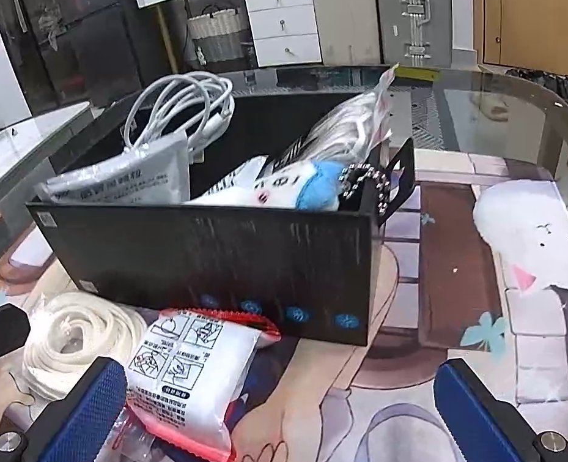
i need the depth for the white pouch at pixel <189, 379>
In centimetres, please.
Around 13.1 centimetres.
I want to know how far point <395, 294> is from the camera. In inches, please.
Estimated at 7.2 inches.
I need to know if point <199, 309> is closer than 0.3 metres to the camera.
yep
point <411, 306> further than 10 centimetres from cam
yep
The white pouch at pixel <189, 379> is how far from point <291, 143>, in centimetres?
I get 15.4 centimetres.
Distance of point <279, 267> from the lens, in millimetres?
I'd estimate 142 millimetres.
